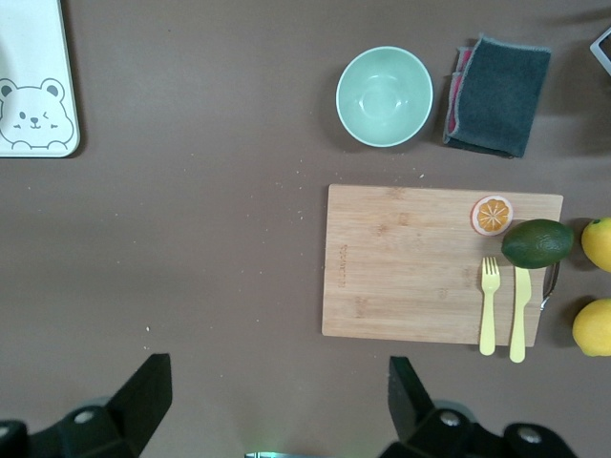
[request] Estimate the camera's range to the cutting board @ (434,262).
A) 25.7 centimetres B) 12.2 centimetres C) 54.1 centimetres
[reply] C
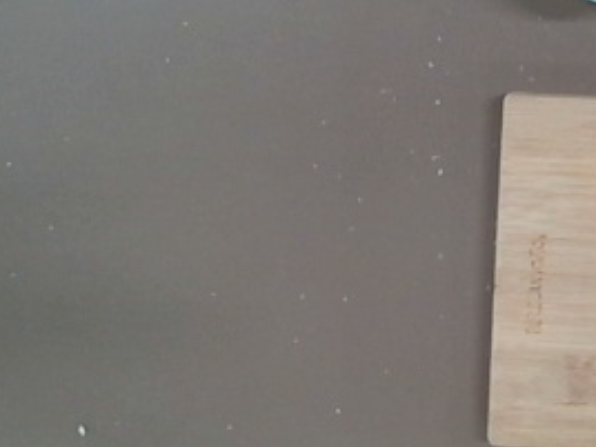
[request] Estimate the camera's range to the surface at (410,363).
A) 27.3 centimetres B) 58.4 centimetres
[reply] B
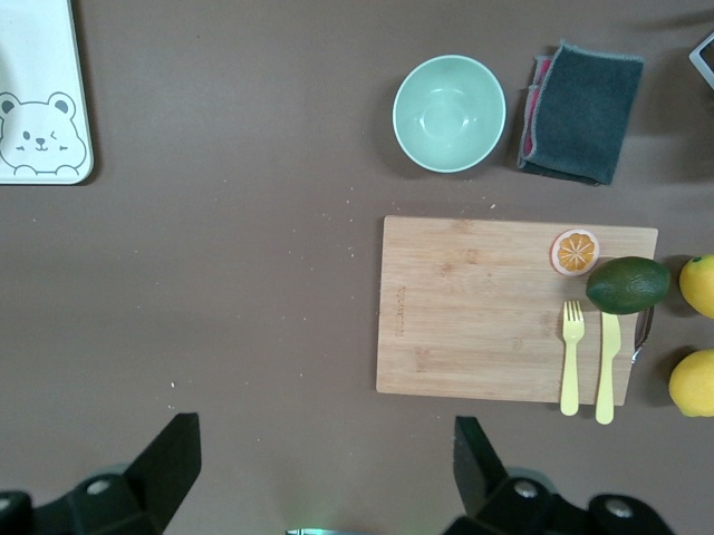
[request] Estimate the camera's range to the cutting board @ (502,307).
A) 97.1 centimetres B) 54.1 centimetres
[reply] B
